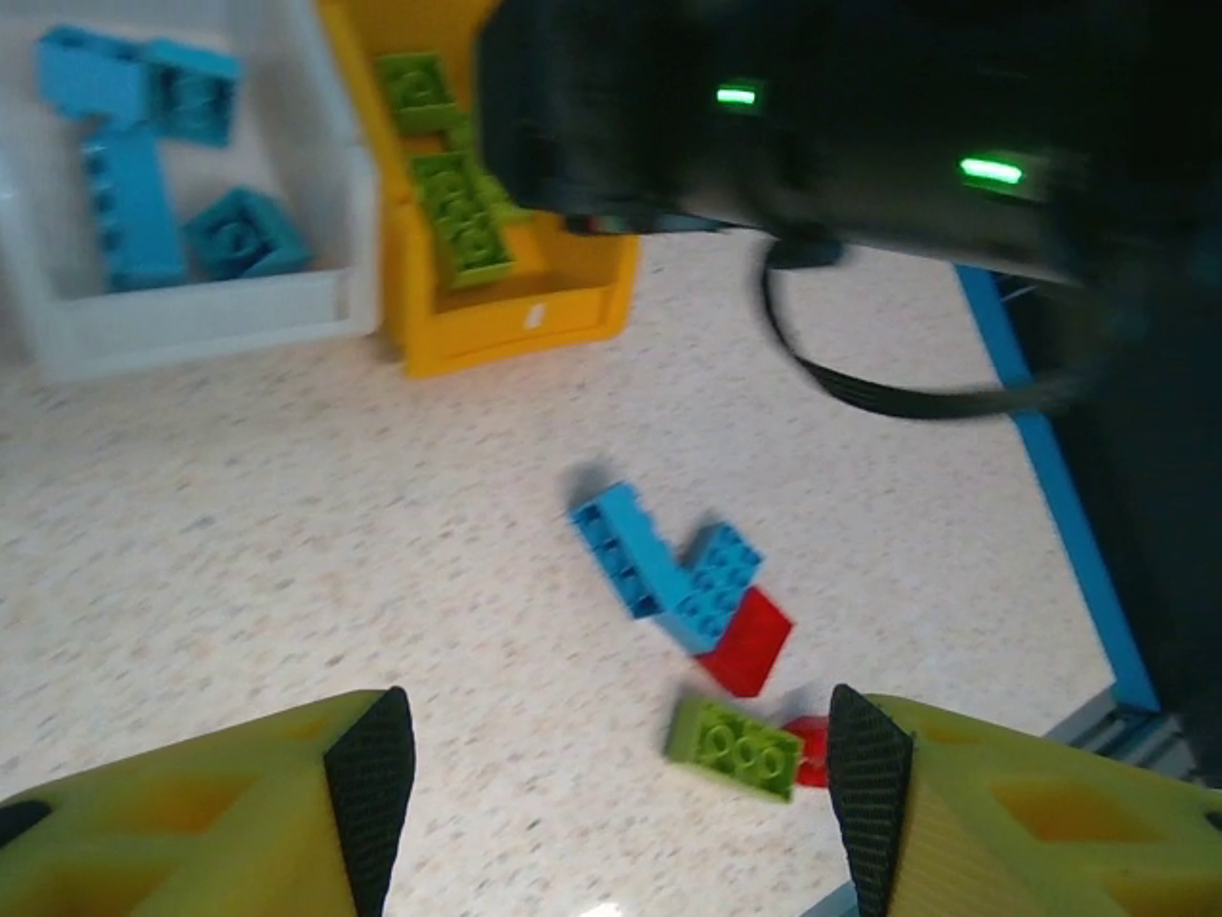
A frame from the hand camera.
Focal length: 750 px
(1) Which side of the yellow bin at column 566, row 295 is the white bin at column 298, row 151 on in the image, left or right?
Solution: left
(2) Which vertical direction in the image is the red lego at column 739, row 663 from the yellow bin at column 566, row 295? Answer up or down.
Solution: down
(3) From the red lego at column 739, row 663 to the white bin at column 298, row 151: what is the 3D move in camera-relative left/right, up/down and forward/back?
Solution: 196 mm to the left, 232 mm up, 57 mm back
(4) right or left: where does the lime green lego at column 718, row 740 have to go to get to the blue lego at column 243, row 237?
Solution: left
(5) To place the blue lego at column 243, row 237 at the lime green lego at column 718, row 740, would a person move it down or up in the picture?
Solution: down
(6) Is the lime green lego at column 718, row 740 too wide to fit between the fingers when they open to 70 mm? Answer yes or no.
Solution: no
